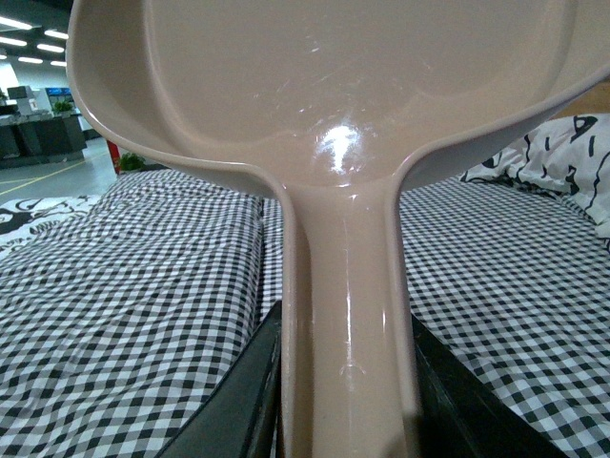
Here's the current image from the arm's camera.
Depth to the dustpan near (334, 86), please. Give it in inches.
6.5 inches
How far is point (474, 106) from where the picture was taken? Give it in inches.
6.0 inches
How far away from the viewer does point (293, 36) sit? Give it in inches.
6.9 inches
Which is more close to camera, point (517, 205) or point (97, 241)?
Point (97, 241)
